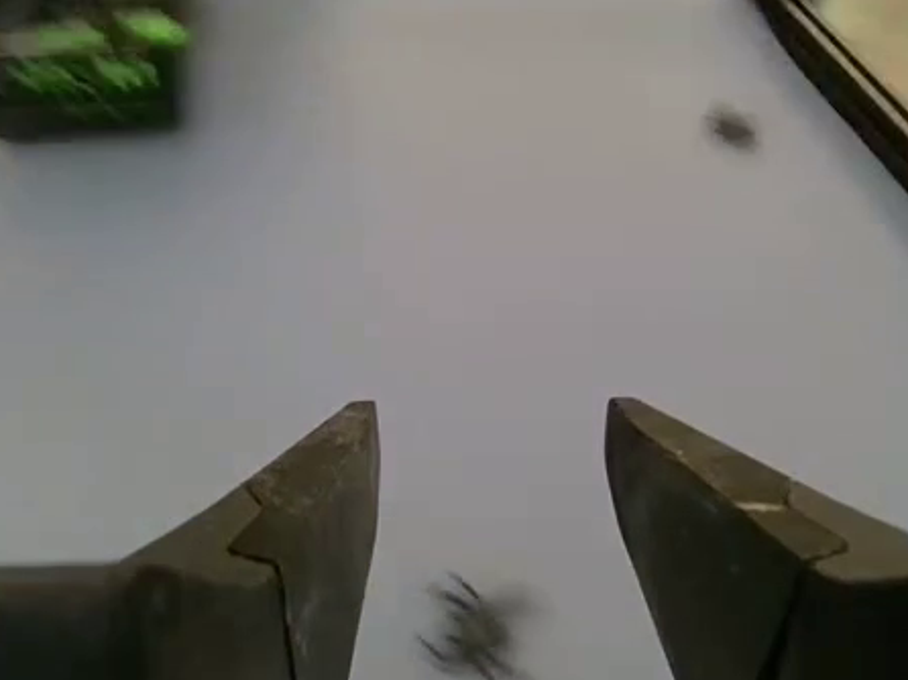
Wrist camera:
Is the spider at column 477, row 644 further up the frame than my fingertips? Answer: No.
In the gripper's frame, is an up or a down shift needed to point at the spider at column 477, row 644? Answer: For pointing at the spider at column 477, row 644, the required vertical shift in the tool frame is down.
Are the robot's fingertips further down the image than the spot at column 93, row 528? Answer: No.
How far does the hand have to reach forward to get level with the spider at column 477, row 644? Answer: Depth-wise, along the approach, the spider at column 477, row 644 lies in front of the fingers by 4.7 centimetres.
